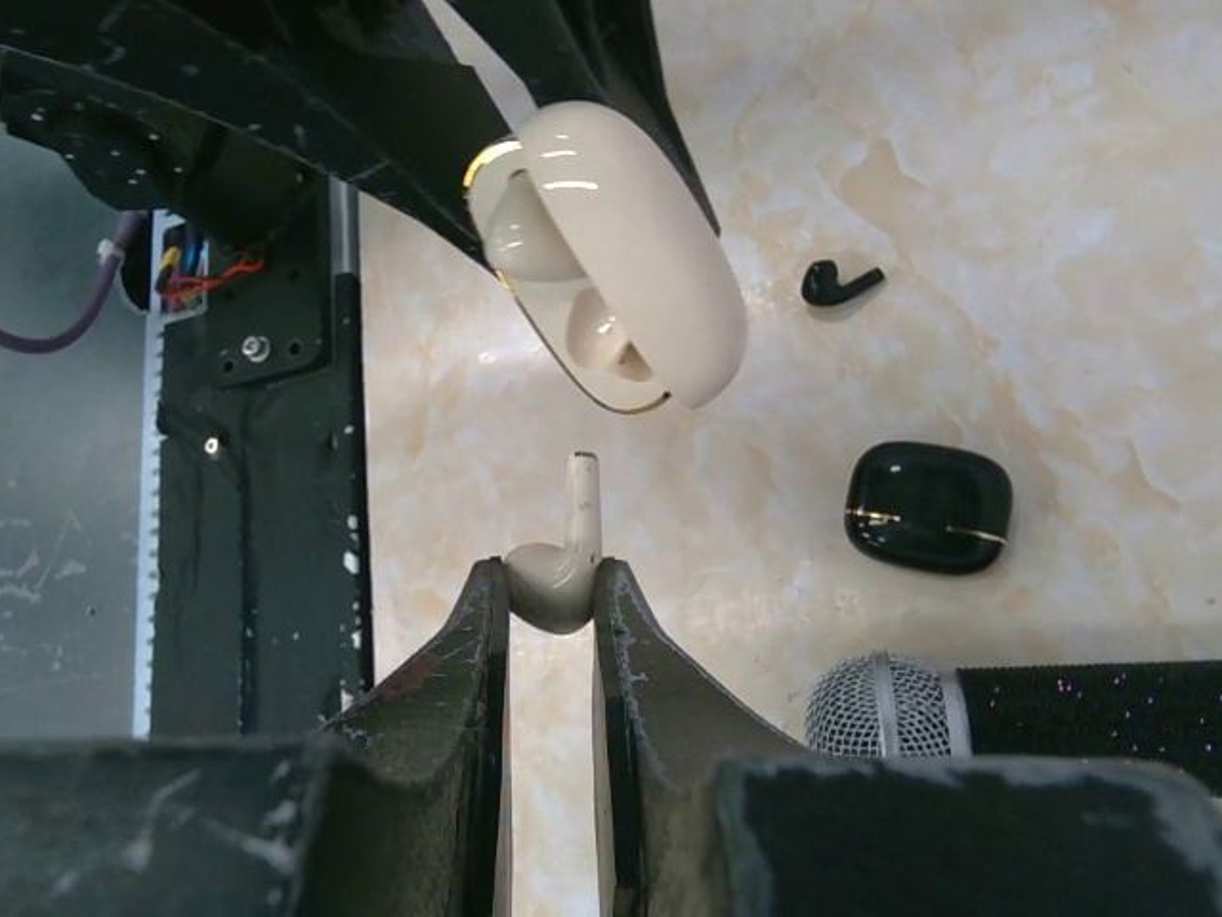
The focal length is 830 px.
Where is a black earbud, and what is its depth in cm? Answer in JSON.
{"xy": [823, 291], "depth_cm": 32.1}
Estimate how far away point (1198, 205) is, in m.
0.292
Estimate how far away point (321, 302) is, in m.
0.406
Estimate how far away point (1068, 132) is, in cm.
31.2
